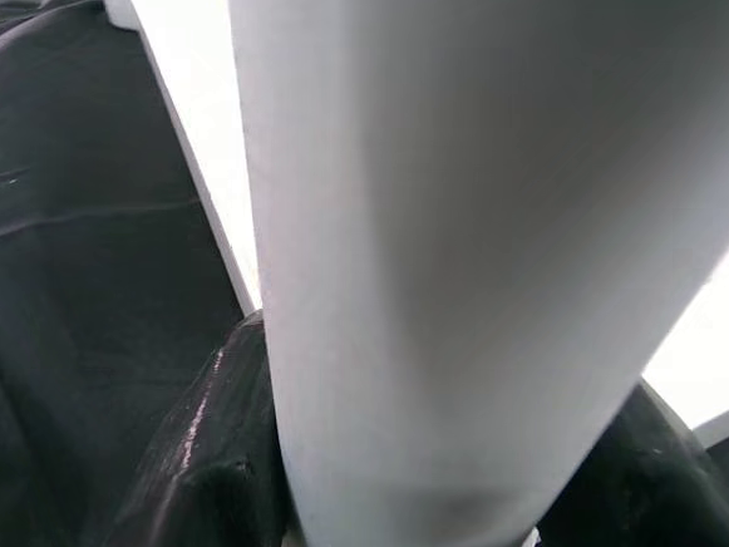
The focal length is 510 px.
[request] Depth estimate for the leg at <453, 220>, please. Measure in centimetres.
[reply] 5.0
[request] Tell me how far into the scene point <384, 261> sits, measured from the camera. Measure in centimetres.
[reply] 5.4
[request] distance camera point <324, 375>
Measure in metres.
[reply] 0.055
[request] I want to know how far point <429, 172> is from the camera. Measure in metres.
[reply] 0.049
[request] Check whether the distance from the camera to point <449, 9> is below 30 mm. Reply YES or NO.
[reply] NO.
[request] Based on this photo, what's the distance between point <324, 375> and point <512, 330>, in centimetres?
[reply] 2.1
